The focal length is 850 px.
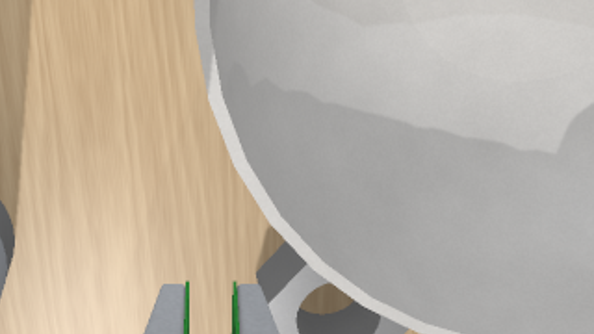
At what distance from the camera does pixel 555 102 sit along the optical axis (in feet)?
0.806

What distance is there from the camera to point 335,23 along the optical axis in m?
0.220

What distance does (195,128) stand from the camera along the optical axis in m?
0.237

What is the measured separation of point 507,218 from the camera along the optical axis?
0.781ft

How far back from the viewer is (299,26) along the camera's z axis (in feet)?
0.692

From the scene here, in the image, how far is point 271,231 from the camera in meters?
0.254
